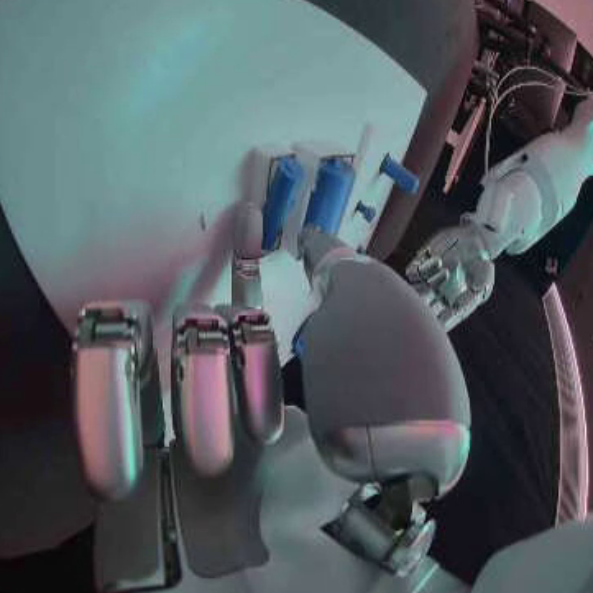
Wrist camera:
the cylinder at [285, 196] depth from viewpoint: 11.4 centimetres
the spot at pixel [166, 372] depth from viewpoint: 14.7 centimetres
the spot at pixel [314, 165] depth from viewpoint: 12.3 centimetres
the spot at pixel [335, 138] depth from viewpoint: 14.9 centimetres
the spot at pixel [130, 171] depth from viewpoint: 6.6 centimetres
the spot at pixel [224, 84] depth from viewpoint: 7.4 centimetres
